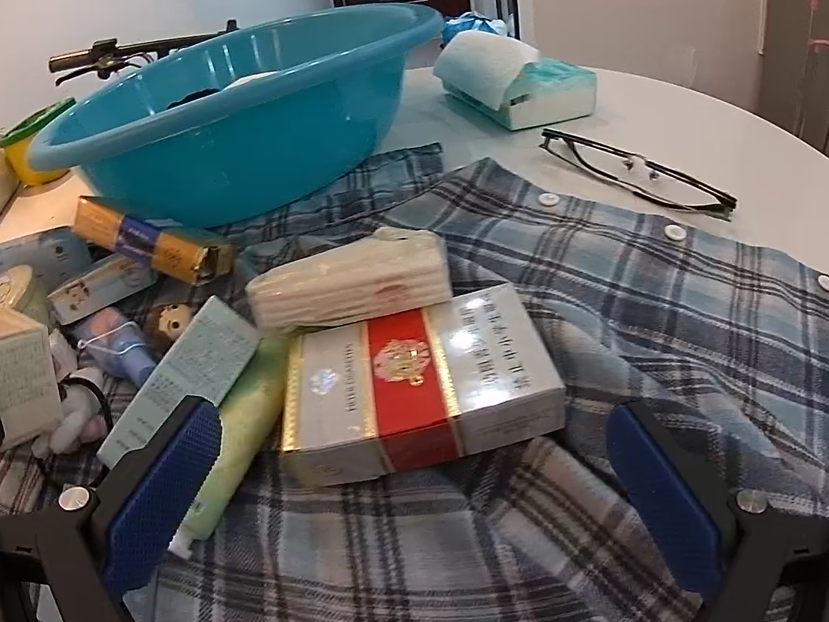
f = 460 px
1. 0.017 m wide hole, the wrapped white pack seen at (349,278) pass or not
no
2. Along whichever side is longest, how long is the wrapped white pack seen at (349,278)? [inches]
3.0 in
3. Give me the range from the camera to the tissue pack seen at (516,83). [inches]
12.6 in
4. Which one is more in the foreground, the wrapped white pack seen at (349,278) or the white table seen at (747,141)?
the wrapped white pack
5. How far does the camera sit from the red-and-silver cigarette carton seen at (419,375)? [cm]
14.3 cm
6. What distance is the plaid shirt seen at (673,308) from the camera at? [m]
0.185 m
